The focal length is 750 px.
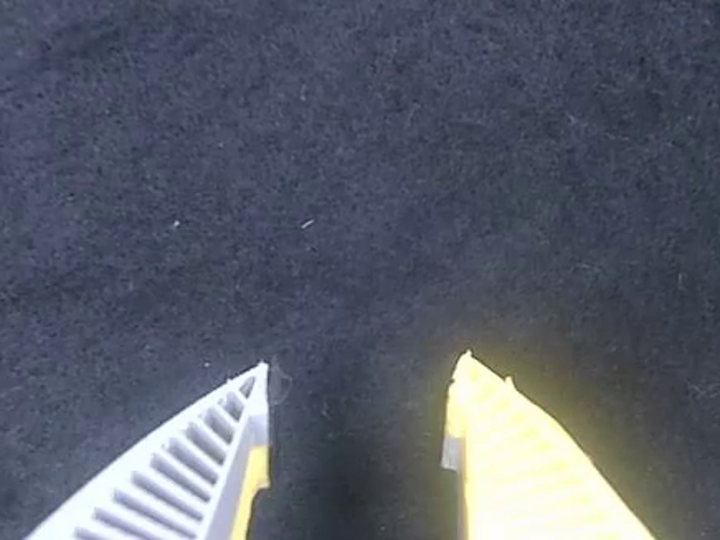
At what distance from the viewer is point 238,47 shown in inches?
6.05

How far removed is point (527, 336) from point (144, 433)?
0.278ft

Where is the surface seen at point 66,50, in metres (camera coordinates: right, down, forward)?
(-0.058, -0.043, 0.148)

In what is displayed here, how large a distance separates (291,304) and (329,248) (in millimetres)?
14

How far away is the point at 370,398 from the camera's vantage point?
0.16 meters

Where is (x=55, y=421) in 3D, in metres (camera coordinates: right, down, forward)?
(-0.061, 0.030, 0.150)

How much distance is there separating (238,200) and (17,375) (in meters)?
0.06

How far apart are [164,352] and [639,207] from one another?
10.9 cm

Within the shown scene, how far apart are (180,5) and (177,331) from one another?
0.216 feet

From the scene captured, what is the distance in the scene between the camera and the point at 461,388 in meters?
0.13

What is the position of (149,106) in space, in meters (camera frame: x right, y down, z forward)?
(-0.042, -0.033, 0.151)

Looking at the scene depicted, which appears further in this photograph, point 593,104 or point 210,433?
point 593,104

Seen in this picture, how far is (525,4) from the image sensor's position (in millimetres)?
164

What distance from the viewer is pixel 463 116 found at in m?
0.16

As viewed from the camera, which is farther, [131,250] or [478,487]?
[131,250]

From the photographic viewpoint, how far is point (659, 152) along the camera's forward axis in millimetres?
171

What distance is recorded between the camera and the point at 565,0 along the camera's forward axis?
166 millimetres

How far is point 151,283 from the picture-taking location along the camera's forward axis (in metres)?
0.15

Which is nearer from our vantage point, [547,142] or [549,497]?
[549,497]

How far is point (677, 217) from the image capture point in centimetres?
17.2

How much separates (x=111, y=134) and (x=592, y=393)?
0.12 m
